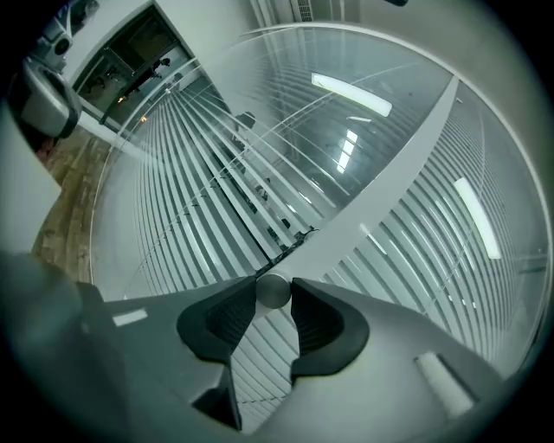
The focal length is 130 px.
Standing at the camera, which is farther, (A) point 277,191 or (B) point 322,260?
(A) point 277,191

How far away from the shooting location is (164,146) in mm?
276

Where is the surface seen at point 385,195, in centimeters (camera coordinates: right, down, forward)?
(11.6, -2.5, 11.6)

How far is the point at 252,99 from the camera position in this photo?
0.798ft

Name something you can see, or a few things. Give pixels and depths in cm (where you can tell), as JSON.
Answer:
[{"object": "glass", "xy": [351, 93]}, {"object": "small round silver knob", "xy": [274, 289], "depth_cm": 10.1}]

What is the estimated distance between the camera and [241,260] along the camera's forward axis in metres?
0.172

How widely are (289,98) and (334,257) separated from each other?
31.5 centimetres

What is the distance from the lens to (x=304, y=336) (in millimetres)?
74

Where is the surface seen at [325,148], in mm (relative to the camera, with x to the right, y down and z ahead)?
(73, -107, 176)

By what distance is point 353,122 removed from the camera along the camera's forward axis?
173 mm

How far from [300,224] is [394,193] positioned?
11.6 centimetres

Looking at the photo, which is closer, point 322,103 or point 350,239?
point 350,239

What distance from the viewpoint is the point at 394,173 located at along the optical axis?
11.7 cm

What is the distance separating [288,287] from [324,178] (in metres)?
0.144

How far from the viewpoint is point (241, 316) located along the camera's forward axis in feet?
0.256

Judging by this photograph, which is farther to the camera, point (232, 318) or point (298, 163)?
point (298, 163)

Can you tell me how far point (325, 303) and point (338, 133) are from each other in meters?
0.228

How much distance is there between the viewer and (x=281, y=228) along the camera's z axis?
0.169 meters
